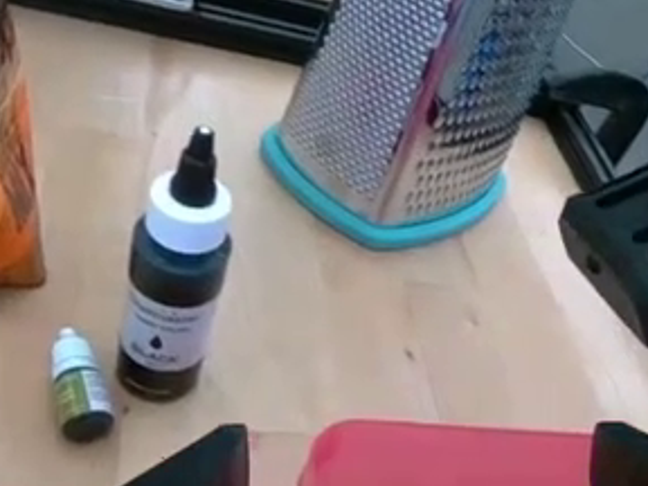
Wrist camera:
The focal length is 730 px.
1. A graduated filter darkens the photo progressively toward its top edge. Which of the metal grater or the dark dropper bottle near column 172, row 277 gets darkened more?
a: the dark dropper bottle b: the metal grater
b
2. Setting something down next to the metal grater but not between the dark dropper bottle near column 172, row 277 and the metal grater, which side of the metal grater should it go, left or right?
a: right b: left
a
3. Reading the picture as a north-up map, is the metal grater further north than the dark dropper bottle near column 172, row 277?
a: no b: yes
b
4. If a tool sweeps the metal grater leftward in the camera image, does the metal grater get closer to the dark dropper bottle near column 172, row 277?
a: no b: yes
b
